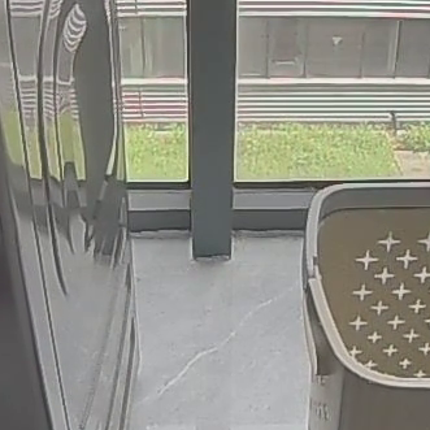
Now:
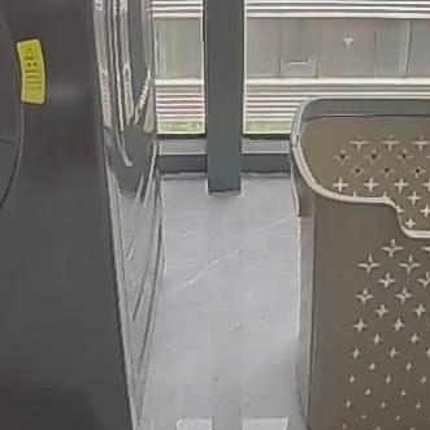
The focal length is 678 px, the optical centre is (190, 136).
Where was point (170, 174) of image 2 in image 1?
[145, 234]
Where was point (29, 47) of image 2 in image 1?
out of view
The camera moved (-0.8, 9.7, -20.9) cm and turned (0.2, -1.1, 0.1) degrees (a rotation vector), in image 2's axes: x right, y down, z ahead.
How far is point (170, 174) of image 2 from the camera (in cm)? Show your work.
Same point in image 1: (145, 234)
Lens distortion: small
With the camera's turn undone = (145, 234) rotated by (-0.2, 1.1, -0.1) degrees = (158, 236)
Parallax in y = 236 - 174 = 62 px
Pixels from centre = 236 - 136 = 100 px
Depth = (focal length · move down - pixels from centre · move ahead) / parallax = (678 · 9.7 - 100 · (-20.9)) / 62 = (6576.6 - (-2090)) / 62 = 8666.6 / 62 = 139.8 cm
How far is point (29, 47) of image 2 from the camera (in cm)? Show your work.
Same point in image 1: out of view, so can't triangulate
Depth ≈ 53.8 cm
